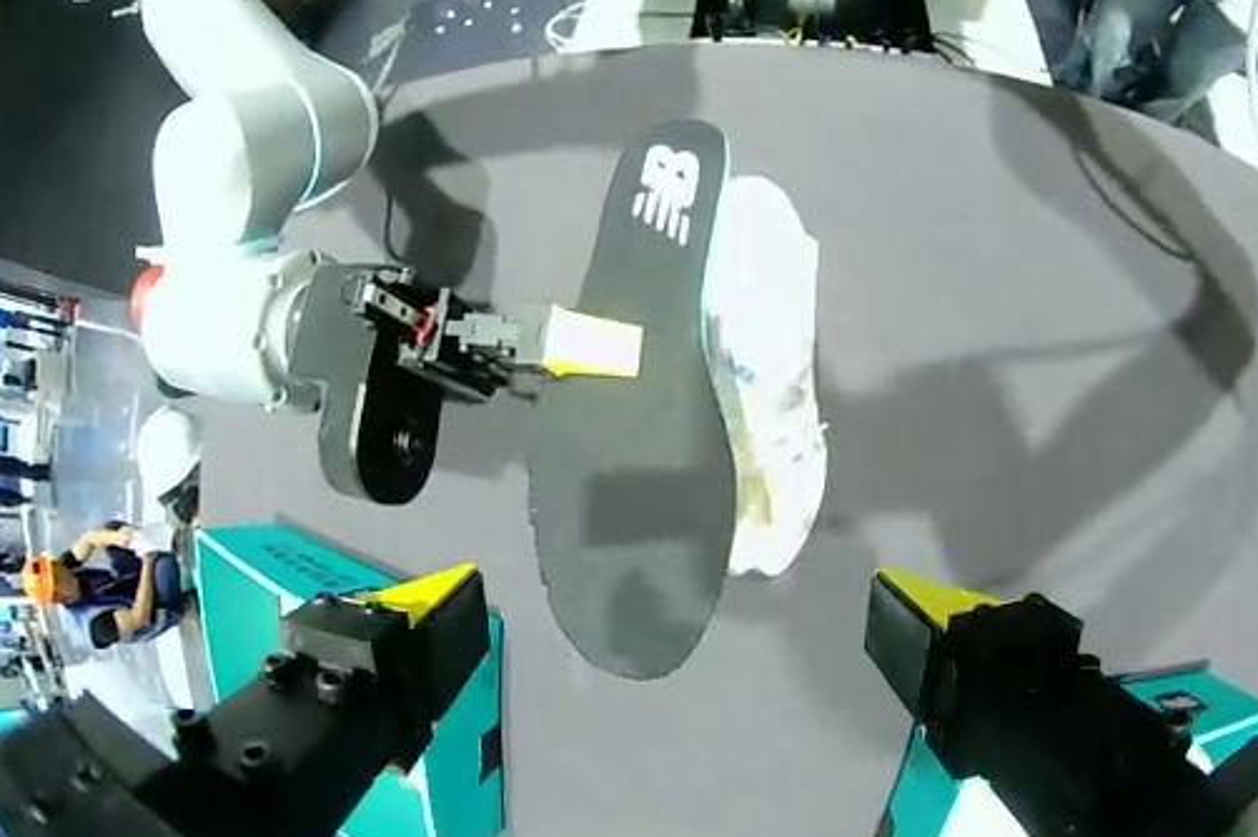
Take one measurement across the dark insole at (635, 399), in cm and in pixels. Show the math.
True size ≈ 7.5 cm
Opposite edges: (541, 401), (714, 398)
Size in pixels = √((714 − 541)² + (401 − 398)²) = 173 px
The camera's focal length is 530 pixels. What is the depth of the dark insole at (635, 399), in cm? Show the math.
Distance = focal length × true size ÷ size in pixels = 530 × 7.5 ÷ 173 = 23.0 cm
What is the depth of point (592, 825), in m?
0.41
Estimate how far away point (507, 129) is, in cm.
51.6
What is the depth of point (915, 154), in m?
0.44
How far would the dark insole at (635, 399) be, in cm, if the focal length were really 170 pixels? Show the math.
Distance = focal length × true size ÷ size in pixels = 170 × 7.5 ÷ 173 = 7.4 cm
